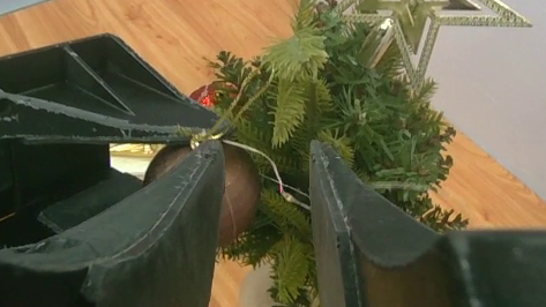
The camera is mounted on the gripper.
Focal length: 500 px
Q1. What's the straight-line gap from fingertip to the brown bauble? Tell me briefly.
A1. The distance from the fingertips to the brown bauble is 0.048 metres.

